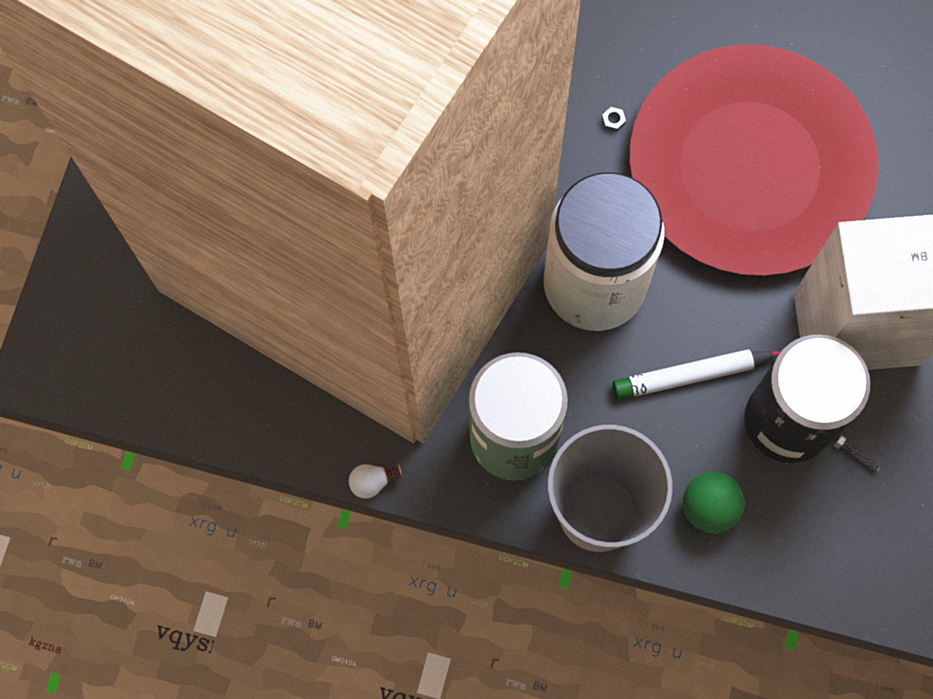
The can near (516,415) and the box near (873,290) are 10in apart.
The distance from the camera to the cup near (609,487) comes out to 45in.
